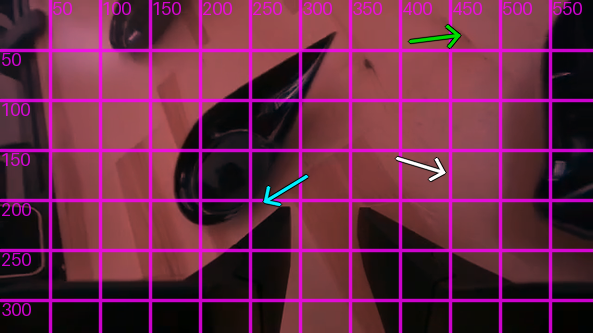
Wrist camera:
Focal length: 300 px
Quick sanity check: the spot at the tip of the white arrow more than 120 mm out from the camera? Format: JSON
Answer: {"estimate": false}
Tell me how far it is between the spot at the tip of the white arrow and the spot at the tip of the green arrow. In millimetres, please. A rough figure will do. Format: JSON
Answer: {"estimate_mm": 41}
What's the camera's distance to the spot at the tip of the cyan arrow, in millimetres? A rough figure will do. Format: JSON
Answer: {"estimate_mm": 103}
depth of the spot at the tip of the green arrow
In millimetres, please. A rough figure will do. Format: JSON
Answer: {"estimate_mm": 86}
